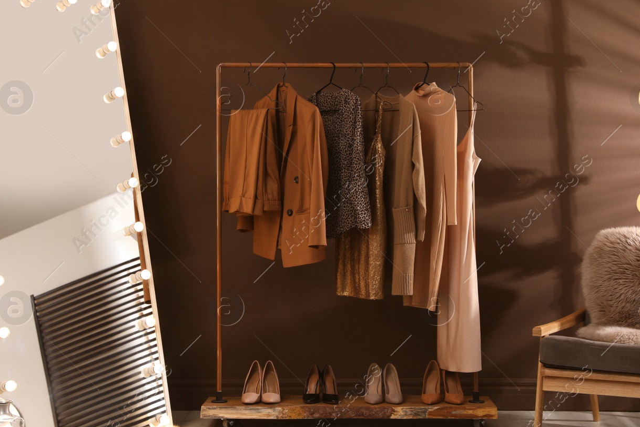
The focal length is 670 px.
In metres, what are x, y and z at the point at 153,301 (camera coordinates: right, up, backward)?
(-0.80, -0.42, -3.22)

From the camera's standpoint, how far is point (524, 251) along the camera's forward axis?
3.46m

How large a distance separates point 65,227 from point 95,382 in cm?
71

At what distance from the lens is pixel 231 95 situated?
11.5 ft

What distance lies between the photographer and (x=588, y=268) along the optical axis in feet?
10.4

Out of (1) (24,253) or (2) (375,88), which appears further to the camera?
(2) (375,88)

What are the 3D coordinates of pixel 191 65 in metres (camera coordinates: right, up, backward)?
(-0.68, 0.78, -3.53)

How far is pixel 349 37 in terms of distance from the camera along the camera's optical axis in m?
3.50

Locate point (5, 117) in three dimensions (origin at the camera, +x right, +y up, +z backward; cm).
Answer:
(-139, 43, -297)

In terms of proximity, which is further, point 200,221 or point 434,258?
point 200,221

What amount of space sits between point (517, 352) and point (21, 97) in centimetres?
271

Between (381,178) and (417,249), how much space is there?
38cm

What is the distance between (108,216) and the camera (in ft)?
10.4

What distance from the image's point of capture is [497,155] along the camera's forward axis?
11.4 feet

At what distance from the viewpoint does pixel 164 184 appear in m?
3.54

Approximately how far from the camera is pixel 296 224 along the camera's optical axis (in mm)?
2990

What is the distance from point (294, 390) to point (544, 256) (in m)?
1.47

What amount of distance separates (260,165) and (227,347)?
3.49 feet

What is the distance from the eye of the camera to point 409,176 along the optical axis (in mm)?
2950

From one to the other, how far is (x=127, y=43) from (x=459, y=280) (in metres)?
2.11
